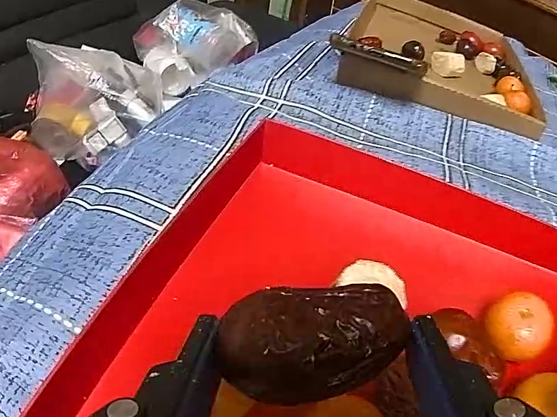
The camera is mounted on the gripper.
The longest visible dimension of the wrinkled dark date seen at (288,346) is 49 mm.
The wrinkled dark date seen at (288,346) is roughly 29 mm across.
